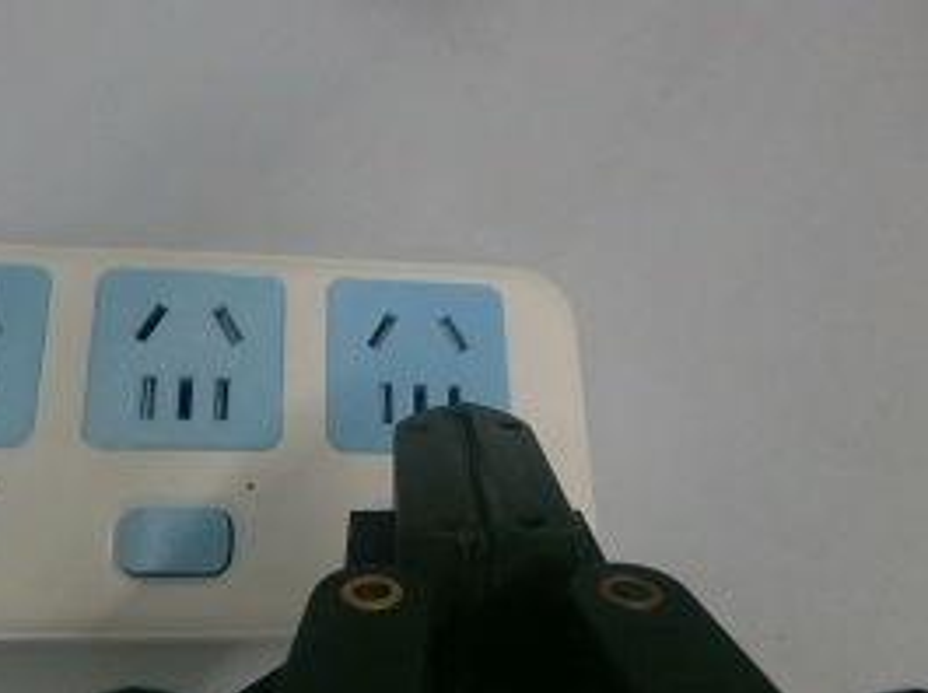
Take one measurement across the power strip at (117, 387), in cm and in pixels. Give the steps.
True span ≈ 6.9 cm
Endpoints: (117, 250), (117, 635)
Apparent span = 635 - 250 = 385 px
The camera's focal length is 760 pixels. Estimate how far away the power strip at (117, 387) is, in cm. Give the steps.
Distance from the camera = focal length * true span / apparent span = 760 * 6.9 / 385 = 13.6 cm
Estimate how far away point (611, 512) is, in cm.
17.2
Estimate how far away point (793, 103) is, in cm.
21.3
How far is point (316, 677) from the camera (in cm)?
6.1
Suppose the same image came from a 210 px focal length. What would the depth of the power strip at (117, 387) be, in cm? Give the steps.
Distance from the camera = focal length * true span / apparent span = 210 * 6.9 / 385 = 3.8 cm
